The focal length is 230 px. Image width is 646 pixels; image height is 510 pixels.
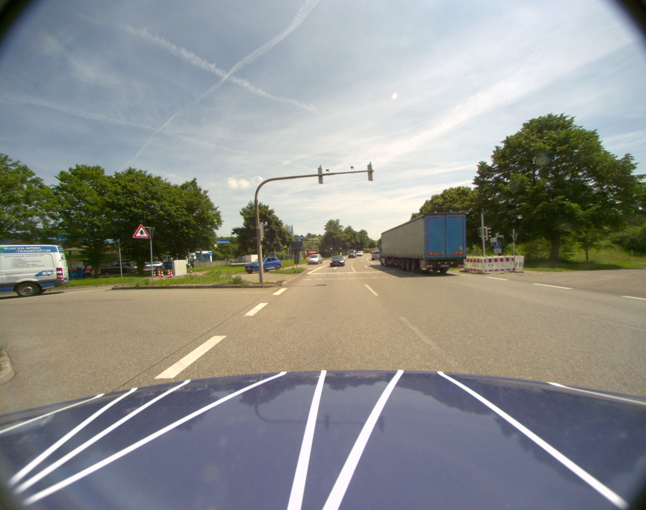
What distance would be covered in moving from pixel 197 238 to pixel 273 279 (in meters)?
17.6

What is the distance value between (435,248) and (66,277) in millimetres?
20203

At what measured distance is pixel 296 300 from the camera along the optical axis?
844 cm

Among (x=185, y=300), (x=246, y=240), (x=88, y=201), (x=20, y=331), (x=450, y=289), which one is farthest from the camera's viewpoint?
(x=246, y=240)

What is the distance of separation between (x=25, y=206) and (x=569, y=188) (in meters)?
44.2

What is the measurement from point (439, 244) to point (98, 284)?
75.1 feet

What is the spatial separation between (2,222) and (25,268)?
1187 centimetres

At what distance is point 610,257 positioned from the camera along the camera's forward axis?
2417 centimetres

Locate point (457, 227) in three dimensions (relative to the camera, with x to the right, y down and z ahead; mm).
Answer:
(7784, -1753, 13273)

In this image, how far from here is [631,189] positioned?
56.9ft

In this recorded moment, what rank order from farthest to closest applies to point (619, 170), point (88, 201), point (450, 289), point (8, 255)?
point (88, 201), point (619, 170), point (8, 255), point (450, 289)

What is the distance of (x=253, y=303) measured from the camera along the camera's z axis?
803 cm

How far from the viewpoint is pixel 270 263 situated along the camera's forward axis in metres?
24.3

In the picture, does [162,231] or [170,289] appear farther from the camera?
[162,231]

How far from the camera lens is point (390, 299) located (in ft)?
26.6

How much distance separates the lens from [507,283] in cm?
1132

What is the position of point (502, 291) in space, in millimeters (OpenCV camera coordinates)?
(7238, 1373, 9212)

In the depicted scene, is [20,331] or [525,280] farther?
[525,280]

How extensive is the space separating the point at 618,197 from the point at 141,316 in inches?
1230

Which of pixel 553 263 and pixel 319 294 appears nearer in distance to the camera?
pixel 319 294

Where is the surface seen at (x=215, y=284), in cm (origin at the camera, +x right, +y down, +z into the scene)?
(-574, 139, 1197)

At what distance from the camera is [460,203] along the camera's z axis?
28.0 meters

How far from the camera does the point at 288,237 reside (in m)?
44.1
